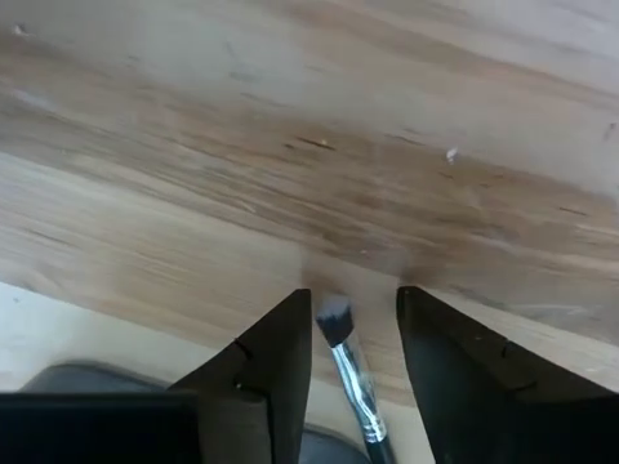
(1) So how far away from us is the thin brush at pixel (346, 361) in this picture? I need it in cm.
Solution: 11.3 centimeters
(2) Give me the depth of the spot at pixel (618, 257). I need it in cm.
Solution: 9.0 centimeters
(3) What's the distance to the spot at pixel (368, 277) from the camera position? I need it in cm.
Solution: 10.4 centimeters
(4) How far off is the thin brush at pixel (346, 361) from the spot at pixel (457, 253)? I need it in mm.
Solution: 43 millimeters
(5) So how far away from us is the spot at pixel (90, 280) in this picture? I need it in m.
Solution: 0.120 meters
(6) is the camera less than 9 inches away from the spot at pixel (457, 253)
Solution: Yes
